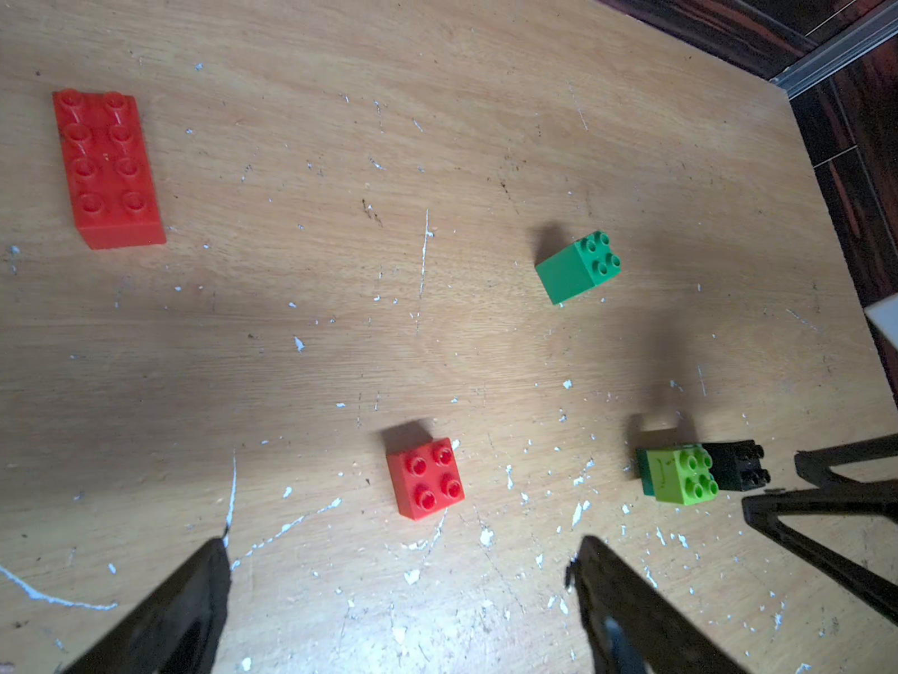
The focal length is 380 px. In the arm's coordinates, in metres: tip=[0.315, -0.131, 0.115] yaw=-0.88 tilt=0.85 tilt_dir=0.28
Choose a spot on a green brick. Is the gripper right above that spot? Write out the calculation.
Green brick: pixel (585, 265)
Where the gripper would land: (306, 510)
Gap right in the image ≈ 0.171 m
Gap up in the image ≈ 0.140 m
Image right, in the arm's axes = (cos(yaw), sin(yaw)) = (cos(-0.88), sin(-0.88)) = (0.637, -0.771)
Image up, in the arm's axes = (-sin(yaw), cos(yaw)) = (0.771, 0.637)
Move = gap right × image right + gap up × image up = 0.171 × (0.637, -0.771) + 0.140 × (0.771, 0.637) = (0.217, -0.043) m
Target = tip + move = (0.315, -0.131) + (0.217, -0.043) = (0.532, -0.174) m
Distance to move = √(0.217² + (-0.043)²) = 0.221 m
Lined up (within 0.02 m)? 0.221 ≥ 0.02, so no
